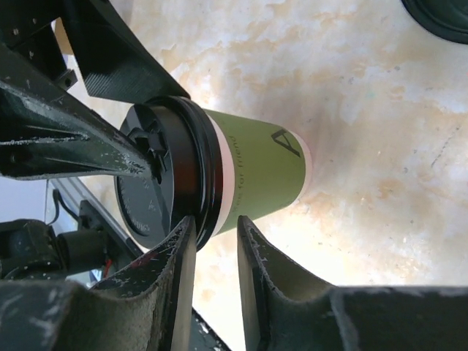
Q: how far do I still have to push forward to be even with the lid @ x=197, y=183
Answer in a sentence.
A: That'd be 12 mm.
